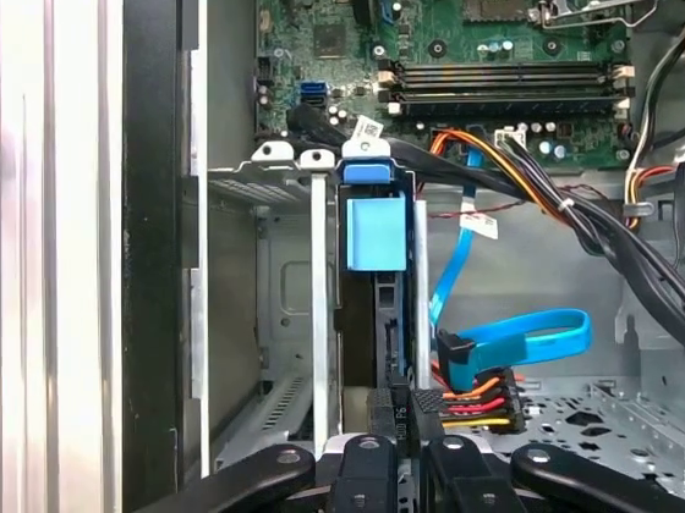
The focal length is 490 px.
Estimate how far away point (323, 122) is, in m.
0.257
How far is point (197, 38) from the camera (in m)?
0.169
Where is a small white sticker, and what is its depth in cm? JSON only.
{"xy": [478, 222], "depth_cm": 26.9}
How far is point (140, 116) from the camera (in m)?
0.162
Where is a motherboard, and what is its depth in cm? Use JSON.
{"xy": [403, 27], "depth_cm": 31.8}
